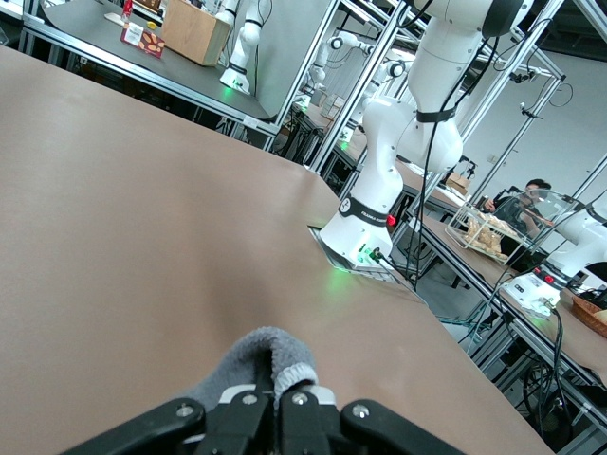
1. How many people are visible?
Just one
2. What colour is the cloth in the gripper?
Grey
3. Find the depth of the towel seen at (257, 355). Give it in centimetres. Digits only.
15.4
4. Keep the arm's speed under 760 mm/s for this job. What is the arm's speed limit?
760 mm/s
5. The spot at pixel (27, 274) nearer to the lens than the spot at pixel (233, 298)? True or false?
True.
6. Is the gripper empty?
No, it is holding a piece of fabric.
